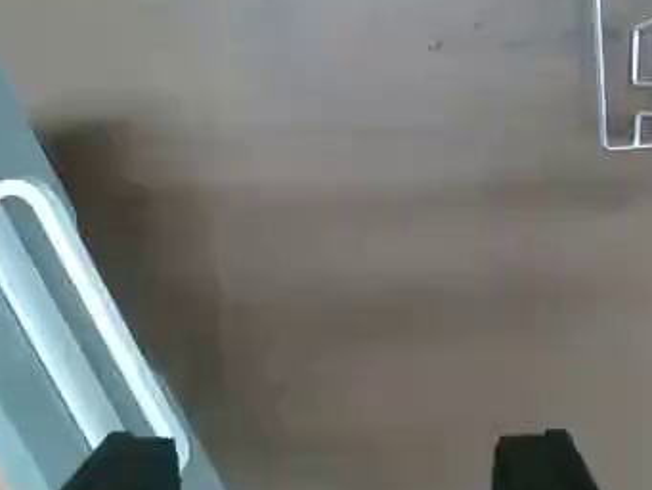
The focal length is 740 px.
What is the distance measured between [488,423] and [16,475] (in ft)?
1.353

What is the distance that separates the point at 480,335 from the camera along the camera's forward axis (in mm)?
612

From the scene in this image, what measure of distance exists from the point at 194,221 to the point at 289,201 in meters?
0.079

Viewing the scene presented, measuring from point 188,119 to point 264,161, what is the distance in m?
0.068

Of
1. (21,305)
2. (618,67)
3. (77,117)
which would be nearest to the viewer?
(21,305)

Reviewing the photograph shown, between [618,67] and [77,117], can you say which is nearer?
[618,67]

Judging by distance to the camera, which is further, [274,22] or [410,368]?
[410,368]

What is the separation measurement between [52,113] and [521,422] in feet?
1.507

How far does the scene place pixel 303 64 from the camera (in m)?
0.570

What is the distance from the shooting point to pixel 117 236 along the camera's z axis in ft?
2.019

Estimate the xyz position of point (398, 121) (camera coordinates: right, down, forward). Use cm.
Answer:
(5.7, -9.7, 57.5)

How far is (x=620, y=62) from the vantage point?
0.549 metres

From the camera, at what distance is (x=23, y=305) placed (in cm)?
34.9

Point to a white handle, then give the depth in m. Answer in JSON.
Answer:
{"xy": [109, 318], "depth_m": 0.355}

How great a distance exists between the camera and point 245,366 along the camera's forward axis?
2.082ft

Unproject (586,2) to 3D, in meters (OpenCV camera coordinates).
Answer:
(0.198, -0.184, 0.541)

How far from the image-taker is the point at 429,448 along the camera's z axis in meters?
0.640

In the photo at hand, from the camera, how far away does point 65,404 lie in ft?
1.169
